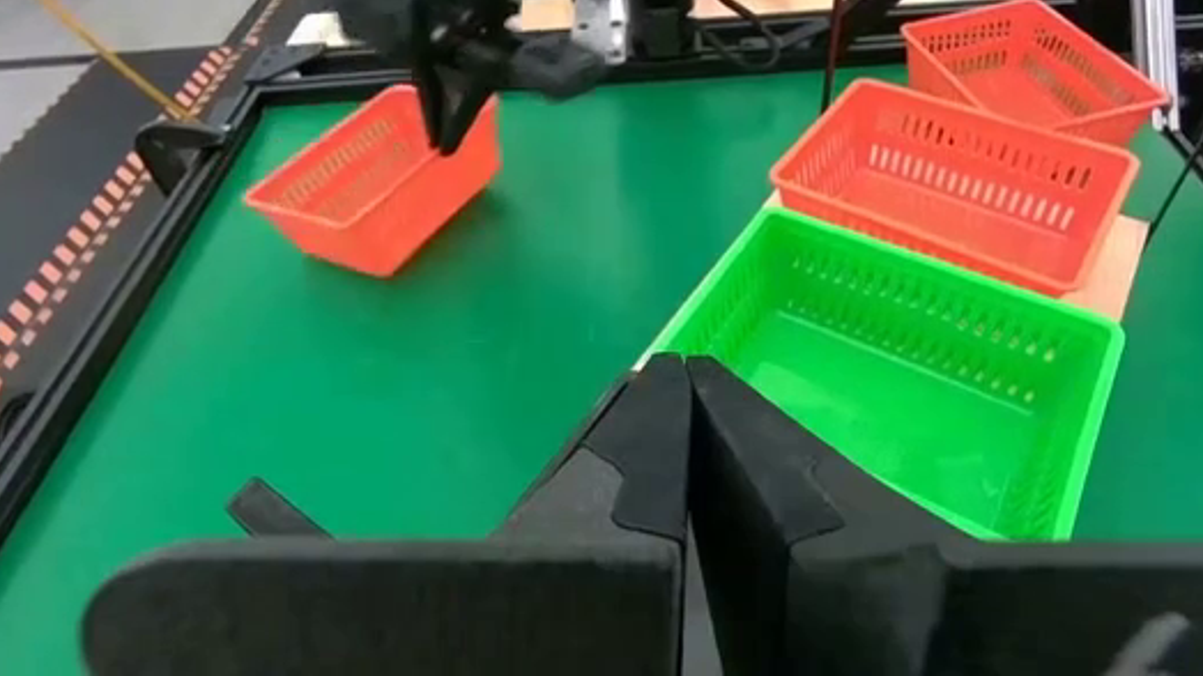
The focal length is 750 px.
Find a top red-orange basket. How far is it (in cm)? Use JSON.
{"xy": [1006, 58], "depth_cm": 59.9}
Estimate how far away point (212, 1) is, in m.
2.807
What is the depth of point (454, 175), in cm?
52.7
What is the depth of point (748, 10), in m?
0.679
